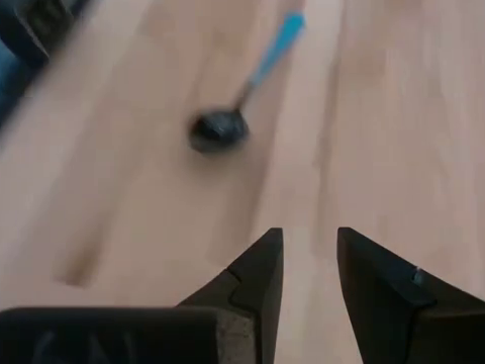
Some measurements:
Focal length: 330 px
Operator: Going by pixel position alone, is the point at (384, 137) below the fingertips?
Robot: No.
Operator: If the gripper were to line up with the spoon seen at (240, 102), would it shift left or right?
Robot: Left.
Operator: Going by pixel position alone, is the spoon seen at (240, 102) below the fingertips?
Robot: No.
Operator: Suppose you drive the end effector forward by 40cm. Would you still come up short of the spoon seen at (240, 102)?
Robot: No.
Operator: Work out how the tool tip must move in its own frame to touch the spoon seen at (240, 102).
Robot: Left: 4.1cm, up: 2.2cm and forward: 18.6cm.
